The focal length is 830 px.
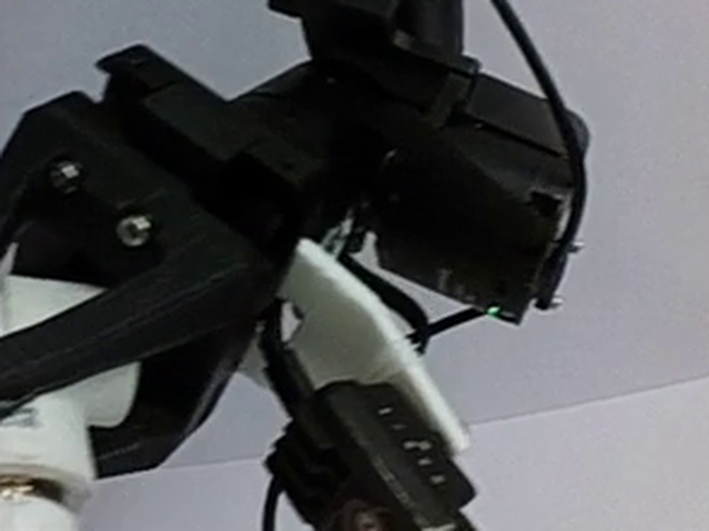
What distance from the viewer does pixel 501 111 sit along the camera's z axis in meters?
0.27

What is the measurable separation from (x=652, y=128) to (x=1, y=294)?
75.2cm

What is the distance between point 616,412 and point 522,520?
20.2cm

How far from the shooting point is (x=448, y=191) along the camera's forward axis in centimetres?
24.8

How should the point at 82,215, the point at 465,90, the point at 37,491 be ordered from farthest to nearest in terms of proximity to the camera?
the point at 465,90 > the point at 82,215 > the point at 37,491

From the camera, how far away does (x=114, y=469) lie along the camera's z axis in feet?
0.67

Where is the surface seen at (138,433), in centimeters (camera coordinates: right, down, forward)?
(-5.5, 4.4, 20.5)

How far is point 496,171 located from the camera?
247 millimetres

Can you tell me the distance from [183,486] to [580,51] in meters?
0.70

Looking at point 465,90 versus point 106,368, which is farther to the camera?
point 465,90

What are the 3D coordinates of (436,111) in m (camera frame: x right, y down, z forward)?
(0.027, -0.049, 0.264)

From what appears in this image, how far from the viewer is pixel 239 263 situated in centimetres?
17.1

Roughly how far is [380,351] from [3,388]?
9.2cm

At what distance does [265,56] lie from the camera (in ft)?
2.33

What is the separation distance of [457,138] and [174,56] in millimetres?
510

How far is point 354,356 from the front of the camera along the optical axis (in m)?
0.20

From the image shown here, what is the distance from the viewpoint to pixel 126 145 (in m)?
0.18

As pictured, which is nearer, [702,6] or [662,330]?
[702,6]

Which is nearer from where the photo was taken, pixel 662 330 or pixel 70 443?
pixel 70 443

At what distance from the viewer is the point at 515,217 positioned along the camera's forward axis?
9.53 inches

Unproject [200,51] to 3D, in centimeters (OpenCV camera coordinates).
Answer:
(-13.5, -18.8, 70.5)

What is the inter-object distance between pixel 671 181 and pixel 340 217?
67.8 centimetres

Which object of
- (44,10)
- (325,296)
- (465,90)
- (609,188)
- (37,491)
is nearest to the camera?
(37,491)
